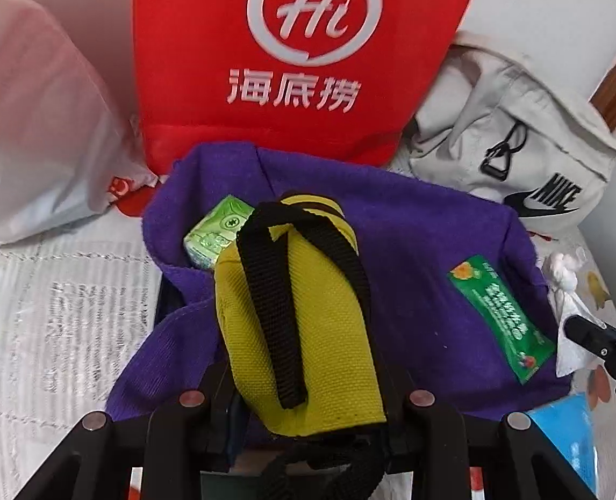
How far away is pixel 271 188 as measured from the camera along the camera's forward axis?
263 millimetres

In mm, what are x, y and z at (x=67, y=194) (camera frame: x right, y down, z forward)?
(-168, -39, 184)

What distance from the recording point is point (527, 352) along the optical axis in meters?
0.242

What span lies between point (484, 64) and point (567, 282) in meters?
0.193

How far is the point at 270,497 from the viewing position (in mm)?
59

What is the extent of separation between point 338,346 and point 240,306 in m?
0.028

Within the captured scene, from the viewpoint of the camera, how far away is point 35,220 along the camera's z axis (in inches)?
6.78

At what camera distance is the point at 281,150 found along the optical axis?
266 millimetres

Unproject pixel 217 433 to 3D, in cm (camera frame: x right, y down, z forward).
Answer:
(-2.2, 4.5, 6.9)

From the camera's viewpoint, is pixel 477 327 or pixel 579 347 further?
pixel 477 327

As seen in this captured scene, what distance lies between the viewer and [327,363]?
7.5 cm

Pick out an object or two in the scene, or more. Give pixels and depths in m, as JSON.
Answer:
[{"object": "purple towel", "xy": [418, 255], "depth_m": 0.282}]

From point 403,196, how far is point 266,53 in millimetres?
173

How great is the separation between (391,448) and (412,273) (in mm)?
219

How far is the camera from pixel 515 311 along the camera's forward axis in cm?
26.2

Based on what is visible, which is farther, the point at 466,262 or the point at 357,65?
the point at 466,262

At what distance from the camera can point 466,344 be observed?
0.244 m
